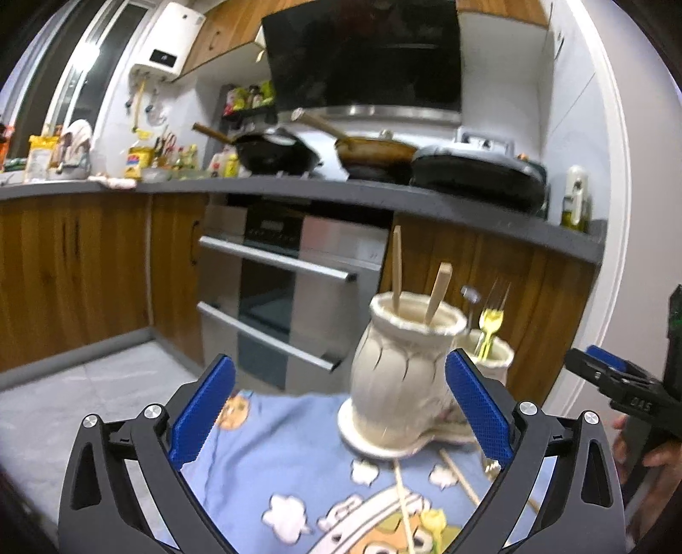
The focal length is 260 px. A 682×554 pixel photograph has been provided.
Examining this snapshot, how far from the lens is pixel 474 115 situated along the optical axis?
832 mm

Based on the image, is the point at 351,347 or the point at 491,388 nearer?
the point at 491,388

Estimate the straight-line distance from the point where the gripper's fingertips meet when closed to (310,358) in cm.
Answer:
48.5

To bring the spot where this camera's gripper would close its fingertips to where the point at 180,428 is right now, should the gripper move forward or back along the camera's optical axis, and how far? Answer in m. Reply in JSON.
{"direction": "back", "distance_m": 0.072}

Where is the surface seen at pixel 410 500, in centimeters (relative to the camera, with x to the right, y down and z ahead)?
(6.2, 19.7, 16.8)

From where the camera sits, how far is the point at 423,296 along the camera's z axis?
0.498 meters

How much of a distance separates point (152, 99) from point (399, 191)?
67.67 inches

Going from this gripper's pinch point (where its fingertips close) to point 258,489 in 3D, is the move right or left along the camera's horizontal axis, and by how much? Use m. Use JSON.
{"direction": "left", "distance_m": 0.068}

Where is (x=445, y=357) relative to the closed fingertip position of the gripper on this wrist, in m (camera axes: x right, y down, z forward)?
(0.082, 0.025, 0.059)

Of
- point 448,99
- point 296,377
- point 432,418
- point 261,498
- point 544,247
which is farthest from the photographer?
point 448,99

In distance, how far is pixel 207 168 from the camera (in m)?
1.382

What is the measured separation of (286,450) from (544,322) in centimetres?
49.0

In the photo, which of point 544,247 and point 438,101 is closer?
point 544,247

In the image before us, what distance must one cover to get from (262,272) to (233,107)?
3.732 feet

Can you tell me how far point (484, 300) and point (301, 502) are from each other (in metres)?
0.444

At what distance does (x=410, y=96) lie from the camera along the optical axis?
0.843 metres

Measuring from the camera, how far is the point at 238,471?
0.554 ft

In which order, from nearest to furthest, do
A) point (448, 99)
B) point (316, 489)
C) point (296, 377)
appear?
1. point (316, 489)
2. point (296, 377)
3. point (448, 99)

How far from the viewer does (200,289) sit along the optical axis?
0.799 meters

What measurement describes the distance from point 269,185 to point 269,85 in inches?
39.20

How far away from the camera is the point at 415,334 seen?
0.599ft

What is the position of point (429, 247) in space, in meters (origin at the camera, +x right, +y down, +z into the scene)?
(0.169, -0.064, 0.479)

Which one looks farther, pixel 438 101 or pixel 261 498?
pixel 438 101

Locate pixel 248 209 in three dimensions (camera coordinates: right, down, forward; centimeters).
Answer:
(-24.8, -19.2, 65.5)

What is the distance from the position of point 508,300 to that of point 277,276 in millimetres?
526

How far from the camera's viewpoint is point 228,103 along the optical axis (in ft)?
3.755

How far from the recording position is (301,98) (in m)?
1.034
